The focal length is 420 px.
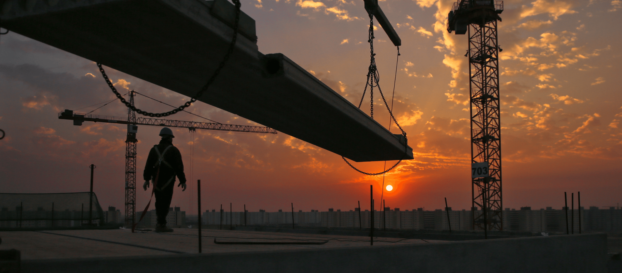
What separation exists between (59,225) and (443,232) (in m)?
14.7

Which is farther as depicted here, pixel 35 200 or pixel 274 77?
pixel 35 200

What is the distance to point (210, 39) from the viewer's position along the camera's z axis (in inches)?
252

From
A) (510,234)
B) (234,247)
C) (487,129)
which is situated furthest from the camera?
(487,129)

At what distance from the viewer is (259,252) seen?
165 inches

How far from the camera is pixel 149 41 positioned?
20.9ft

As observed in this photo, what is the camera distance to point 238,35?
6.70m

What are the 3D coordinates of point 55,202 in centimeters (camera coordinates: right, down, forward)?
(-883, 227, 1469)

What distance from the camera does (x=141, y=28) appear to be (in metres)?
5.95

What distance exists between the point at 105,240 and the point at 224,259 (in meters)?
4.11

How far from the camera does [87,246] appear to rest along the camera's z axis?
5719 millimetres

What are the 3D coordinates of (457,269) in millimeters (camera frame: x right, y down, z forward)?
(2026, 1830, 5859)

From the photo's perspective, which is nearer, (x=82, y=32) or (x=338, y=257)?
(x=338, y=257)

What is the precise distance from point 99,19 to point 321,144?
24.9 feet

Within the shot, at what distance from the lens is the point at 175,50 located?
22.0ft

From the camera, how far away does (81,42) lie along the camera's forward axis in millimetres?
6168

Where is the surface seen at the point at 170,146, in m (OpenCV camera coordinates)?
(-2.92, 0.21, 8.82)

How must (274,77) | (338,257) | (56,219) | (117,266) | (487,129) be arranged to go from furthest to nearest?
(487,129)
(56,219)
(274,77)
(338,257)
(117,266)

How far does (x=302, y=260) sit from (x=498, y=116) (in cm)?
5172

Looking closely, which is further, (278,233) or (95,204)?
(95,204)

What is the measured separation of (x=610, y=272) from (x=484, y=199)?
1144 cm

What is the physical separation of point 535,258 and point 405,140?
618 centimetres

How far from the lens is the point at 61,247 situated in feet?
18.3
